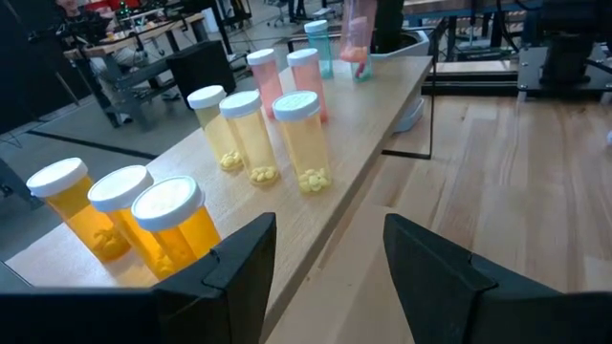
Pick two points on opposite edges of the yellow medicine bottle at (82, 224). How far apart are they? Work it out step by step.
True size ≈ 6.4 cm
Edge pixels: (50, 165), (104, 262)
Size in the image = √((104 − 50)² + (262 − 165)²) = 111 px
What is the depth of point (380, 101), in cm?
29.1
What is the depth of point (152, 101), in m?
3.744
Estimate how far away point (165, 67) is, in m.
3.227
